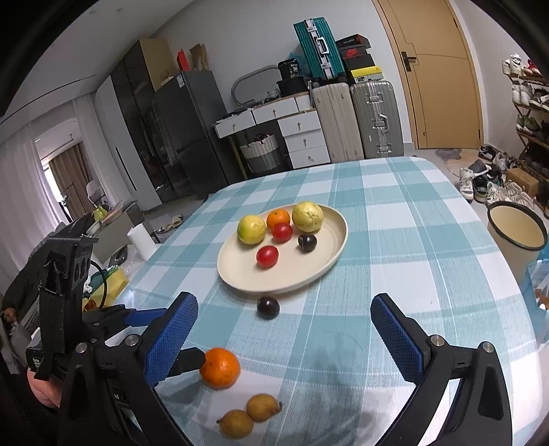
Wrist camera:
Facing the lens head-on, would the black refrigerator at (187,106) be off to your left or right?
right

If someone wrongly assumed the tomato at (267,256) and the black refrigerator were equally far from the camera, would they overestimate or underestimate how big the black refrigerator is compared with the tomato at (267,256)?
underestimate

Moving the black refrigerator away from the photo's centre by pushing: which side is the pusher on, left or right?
right

